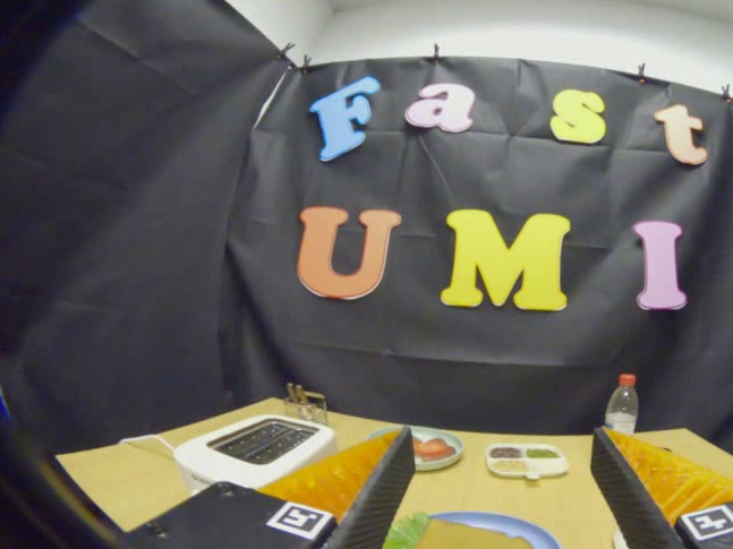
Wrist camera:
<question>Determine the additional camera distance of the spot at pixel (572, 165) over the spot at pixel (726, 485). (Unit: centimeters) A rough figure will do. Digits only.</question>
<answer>89</answer>
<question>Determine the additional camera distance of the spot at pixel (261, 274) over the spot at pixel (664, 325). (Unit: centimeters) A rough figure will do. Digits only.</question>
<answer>36</answer>
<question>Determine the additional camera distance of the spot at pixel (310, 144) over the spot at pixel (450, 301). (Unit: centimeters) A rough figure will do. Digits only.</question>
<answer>22</answer>
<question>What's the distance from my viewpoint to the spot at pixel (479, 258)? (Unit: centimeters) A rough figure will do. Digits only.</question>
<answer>99</answer>
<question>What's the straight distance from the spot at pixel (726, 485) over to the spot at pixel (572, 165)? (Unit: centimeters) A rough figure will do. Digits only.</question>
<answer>112</answer>
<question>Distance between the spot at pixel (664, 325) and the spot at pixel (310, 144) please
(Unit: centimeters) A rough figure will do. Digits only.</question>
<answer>134</answer>
